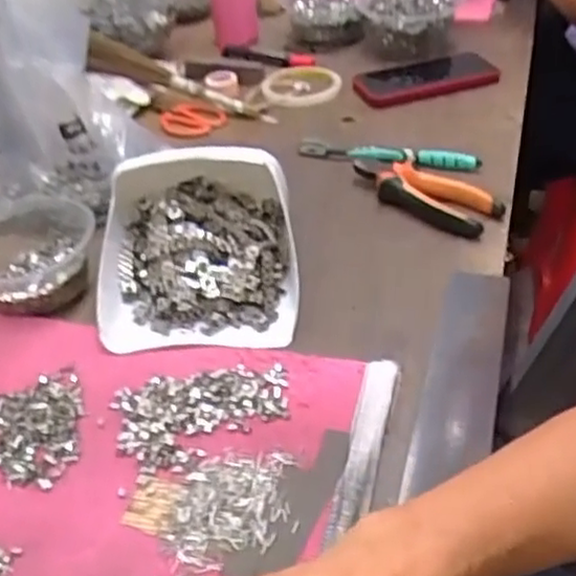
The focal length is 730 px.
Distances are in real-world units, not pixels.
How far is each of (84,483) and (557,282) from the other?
115.1 centimetres

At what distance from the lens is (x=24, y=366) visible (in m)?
0.528

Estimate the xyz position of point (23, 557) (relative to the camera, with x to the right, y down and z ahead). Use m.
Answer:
(-0.149, 0.152, 0.410)

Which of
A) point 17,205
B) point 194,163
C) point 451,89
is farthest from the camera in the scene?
point 451,89

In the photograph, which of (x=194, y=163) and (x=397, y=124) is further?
(x=397, y=124)

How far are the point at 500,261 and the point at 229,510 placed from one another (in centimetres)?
31.5

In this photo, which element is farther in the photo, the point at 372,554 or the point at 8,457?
the point at 8,457

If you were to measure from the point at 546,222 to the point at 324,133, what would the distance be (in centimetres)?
78.2

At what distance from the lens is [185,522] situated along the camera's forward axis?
1.366ft

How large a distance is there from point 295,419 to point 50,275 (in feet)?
0.787

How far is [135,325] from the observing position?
55.4cm

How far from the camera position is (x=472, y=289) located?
565 mm

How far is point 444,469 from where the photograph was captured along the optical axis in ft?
1.439

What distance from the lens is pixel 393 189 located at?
26.51 inches

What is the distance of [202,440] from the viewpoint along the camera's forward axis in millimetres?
462

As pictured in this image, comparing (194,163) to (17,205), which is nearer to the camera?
(194,163)

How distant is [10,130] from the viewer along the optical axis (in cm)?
68.3

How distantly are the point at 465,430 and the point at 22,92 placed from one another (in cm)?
44.5

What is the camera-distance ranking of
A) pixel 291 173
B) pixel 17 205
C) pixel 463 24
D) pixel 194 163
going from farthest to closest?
1. pixel 463 24
2. pixel 291 173
3. pixel 17 205
4. pixel 194 163

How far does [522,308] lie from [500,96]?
89.0cm

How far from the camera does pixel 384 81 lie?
36.89 inches

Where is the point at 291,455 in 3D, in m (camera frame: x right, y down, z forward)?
(0.002, 0.104, 0.449)

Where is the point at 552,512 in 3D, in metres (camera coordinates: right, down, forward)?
(0.120, 0.102, 0.327)
